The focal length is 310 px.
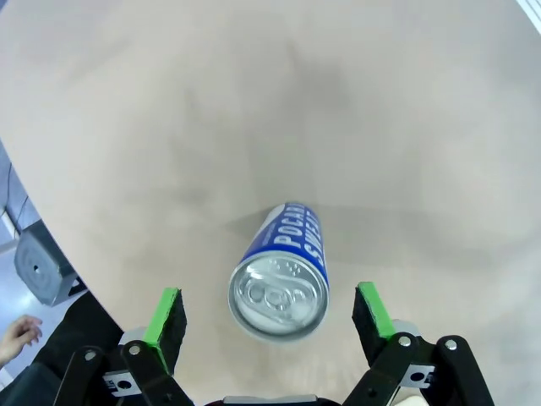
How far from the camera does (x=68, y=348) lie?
489 mm

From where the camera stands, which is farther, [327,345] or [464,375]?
[327,345]

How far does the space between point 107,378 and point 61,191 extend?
0.297m

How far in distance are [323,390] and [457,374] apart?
0.283m

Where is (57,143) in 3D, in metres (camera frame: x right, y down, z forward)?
(-0.243, -0.075, 0.289)

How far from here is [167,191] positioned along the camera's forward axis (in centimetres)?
28.2

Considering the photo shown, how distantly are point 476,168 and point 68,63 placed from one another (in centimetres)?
44.2

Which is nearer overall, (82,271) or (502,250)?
(502,250)

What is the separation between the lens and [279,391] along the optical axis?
313 mm

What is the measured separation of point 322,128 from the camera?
0.829 feet

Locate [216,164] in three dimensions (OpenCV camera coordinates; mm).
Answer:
(-47, -39, 271)

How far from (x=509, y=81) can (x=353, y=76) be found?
0.545 feet

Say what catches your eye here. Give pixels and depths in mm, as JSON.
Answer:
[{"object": "upright blue can", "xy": [279, 280], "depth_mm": 147}]

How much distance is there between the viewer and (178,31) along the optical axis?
9.84 inches

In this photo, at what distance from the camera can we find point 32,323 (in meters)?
0.508

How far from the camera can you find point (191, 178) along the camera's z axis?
0.276 meters

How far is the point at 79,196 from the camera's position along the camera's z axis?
0.297 m

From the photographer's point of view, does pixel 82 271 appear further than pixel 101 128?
Yes
